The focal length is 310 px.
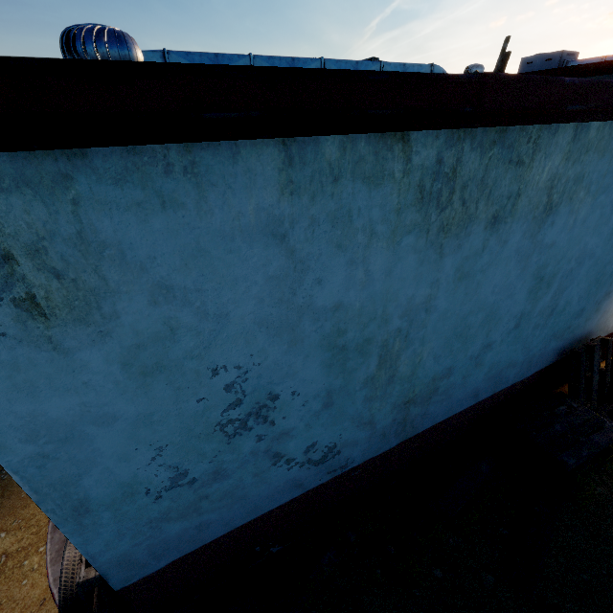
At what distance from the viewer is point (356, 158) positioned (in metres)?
1.72

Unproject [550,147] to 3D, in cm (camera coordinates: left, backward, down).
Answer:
(-191, -240, -124)

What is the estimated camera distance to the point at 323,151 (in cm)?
162

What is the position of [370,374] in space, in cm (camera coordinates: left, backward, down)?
(-56, -270, 60)

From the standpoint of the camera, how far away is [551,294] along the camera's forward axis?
356 centimetres

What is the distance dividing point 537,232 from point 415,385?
72.8 inches

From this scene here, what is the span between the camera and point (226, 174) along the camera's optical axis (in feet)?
4.79

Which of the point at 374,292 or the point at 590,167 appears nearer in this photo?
the point at 374,292

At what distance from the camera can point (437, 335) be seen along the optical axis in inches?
114

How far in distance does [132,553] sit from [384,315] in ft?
8.85

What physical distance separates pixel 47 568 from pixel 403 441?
416 centimetres

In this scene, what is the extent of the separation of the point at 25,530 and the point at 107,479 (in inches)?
125

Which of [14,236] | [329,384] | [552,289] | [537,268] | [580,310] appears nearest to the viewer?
[14,236]

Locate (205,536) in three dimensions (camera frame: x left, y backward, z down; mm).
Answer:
(892, -2707, 2035)

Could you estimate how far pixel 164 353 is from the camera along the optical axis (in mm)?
1738

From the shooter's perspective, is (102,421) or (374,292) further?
(374,292)

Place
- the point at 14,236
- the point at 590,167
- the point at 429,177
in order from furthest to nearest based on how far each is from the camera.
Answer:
the point at 590,167 → the point at 429,177 → the point at 14,236

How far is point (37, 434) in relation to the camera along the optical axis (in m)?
1.62

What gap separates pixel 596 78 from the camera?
7.12 metres

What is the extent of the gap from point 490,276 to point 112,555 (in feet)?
12.6

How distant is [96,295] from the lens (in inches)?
57.0

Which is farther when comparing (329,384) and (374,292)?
(329,384)

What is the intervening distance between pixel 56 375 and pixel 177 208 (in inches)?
40.9
